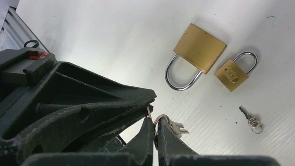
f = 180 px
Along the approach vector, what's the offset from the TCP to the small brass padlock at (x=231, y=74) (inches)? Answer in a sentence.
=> That'd be 4.3 inches.
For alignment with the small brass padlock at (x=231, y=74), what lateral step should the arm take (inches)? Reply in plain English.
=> For the small brass padlock at (x=231, y=74): 4.1 inches to the right.
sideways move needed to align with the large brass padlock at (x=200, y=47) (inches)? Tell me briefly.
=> Maybe 2.5 inches to the right.
